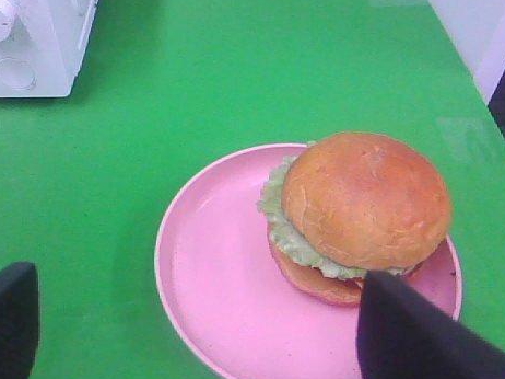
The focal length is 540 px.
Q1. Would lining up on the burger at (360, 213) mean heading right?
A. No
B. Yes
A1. B.

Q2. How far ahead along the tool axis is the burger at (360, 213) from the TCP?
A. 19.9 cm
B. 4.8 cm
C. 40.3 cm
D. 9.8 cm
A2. A.

